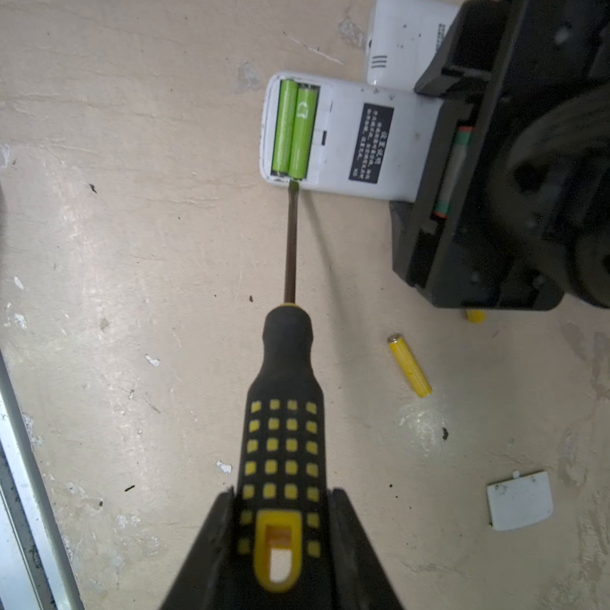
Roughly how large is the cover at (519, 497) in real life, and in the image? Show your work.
True size ≈ 4.0 cm
Endpoints: (516, 471), (523, 527)
Apparent size = √((523 - 516)² + (527 - 471)²) = 56 px
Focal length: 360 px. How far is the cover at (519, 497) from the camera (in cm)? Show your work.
Distance from the camera = focal length · true size / apparent size = 360 · 4.0 / 56 = 25.7 cm
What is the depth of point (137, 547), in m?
0.233
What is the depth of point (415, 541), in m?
0.260
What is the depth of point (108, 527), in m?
0.230
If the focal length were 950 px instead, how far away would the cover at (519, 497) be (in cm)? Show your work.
Distance from the camera = focal length · true size / apparent size = 950 · 4.0 / 56 = 67.9 cm
